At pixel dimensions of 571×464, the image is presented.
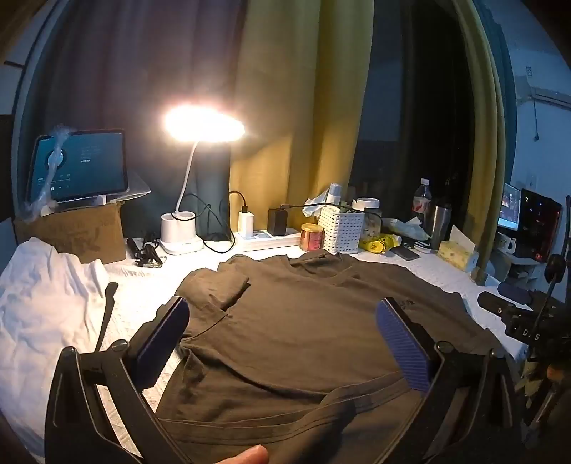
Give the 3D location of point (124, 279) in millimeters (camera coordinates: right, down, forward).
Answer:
(-301, 83, 326)

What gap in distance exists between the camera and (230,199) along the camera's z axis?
1.796 feet

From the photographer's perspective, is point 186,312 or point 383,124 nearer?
point 186,312

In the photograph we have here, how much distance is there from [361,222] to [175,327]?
0.534 m

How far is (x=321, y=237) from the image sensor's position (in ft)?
1.852

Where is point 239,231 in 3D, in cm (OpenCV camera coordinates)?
(-11.5, -1.1, 55.9)

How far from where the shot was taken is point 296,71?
1.312ft

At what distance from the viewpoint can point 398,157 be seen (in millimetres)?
987

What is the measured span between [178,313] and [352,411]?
200 millimetres

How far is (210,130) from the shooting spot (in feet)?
1.183

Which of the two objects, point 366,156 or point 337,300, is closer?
point 337,300

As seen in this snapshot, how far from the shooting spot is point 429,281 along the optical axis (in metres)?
0.438

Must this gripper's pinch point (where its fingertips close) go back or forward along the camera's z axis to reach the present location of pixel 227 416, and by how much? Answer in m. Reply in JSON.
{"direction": "forward", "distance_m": 0.023}

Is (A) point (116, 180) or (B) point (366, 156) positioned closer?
(A) point (116, 180)

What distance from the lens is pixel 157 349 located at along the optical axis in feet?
0.211

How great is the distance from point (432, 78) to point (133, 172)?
56.02 inches

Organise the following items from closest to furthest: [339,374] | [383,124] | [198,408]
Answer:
[198,408] → [339,374] → [383,124]

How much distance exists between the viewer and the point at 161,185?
1.505ft

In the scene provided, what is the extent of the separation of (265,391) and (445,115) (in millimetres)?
1340

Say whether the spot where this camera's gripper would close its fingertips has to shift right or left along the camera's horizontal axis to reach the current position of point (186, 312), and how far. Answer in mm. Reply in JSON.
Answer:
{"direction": "left", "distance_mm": 46}

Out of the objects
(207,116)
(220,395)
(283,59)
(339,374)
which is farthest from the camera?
(283,59)

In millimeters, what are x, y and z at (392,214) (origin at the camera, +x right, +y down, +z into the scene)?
(510, -99, 941)

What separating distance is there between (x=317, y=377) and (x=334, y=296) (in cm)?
17.8

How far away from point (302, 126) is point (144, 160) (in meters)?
0.399

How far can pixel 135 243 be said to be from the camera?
44.0 cm

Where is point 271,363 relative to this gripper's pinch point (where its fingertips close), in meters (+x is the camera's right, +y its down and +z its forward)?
(-0.015, 0.119, 0.101)

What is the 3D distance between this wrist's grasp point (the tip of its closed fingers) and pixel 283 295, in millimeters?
247
